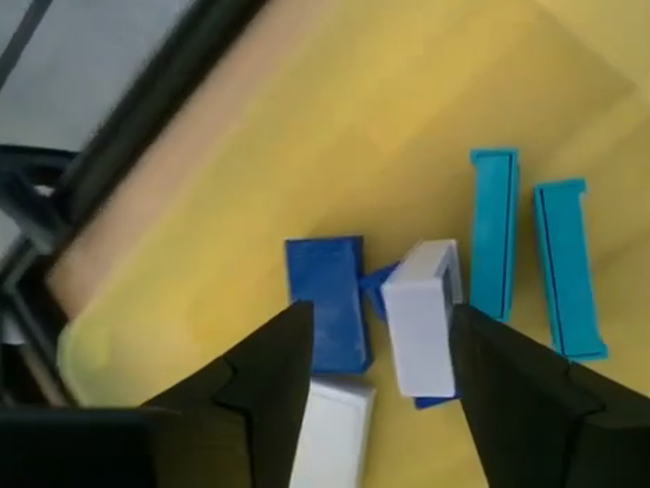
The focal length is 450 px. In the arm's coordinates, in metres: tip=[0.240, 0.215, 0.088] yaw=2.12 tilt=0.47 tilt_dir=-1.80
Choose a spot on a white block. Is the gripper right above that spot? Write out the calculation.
White block: pixel (329, 459)
Spot straight below the gripper: (397, 308)
Offset right in the image ~ -0.048 m
Offset up in the image ~ -0.083 m
Image right, in the arm's axes = (cos(yaw), sin(yaw)) = (cos(2.12), sin(2.12)) = (-0.522, 0.853)
Image up, in the arm's axes = (-sin(yaw), cos(yaw)) = (-0.853, -0.522)
Move = offset right * image right + offset up * image up = -0.048 * (-0.522, 0.853) + (-0.083) * (-0.853, -0.522) = (0.096, 0.002) m
Goal = tip + move = (0.240, 0.215) + (0.096, 0.002) = (0.336, 0.217) m
Distance to move = sqrt(0.096**2 + 0.002**2) = 0.096 m
Lined up (within 0.02 m)? 0.096 >= 0.02, so no
